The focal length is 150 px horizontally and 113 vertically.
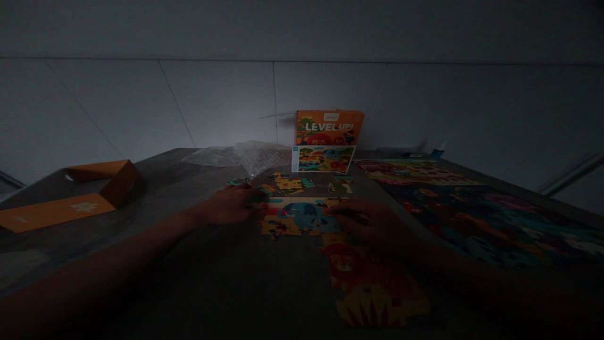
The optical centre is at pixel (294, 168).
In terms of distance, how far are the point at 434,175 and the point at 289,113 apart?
0.604 metres

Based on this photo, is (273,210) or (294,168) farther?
(294,168)

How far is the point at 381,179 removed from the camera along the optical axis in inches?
17.15

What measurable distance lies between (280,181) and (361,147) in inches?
19.13

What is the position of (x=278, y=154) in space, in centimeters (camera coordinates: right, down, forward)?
(-5.2, -6.4, 48.6)

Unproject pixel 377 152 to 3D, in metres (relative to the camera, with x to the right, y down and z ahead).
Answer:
(0.382, -0.099, 0.669)

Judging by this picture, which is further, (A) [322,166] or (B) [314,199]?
(A) [322,166]

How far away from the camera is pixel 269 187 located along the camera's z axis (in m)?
0.382

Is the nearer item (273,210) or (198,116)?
(273,210)

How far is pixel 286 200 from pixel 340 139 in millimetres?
308

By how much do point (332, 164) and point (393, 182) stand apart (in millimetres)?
183

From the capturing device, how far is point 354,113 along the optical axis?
42.6 centimetres

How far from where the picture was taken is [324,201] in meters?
0.330

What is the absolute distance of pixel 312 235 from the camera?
244mm

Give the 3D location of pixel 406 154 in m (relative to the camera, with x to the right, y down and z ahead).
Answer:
(0.498, -0.084, 0.647)

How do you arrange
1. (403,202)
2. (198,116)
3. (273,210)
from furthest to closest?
1. (198,116)
2. (403,202)
3. (273,210)

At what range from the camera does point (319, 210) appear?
0.301m

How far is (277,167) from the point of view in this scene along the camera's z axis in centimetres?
50.2

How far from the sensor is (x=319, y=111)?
42.1 cm

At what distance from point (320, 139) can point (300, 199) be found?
0.266 metres

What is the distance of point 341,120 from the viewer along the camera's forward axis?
1.426 feet

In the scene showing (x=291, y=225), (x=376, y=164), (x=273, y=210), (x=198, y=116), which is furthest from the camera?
(x=198, y=116)

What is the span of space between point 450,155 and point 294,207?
669 mm
